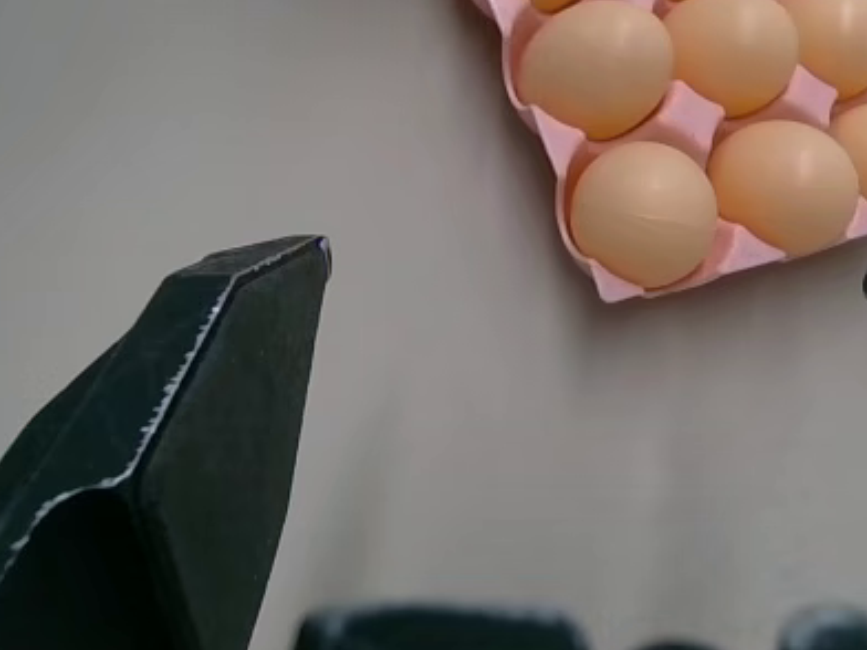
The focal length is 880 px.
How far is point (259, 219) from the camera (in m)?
0.23
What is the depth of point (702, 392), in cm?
23.7
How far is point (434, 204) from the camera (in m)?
0.24
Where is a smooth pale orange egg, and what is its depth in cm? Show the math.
Pixel: (644, 200)
Edge pixels: (578, 179), (711, 245)
Apparent span = sqrt((711 - 578)^2 + (245 - 179)^2) = 148 px
Real span: about 3.8 cm
Depth = focal length * real span / apparent span = 880 * 3.8 / 148 = 22.6 cm
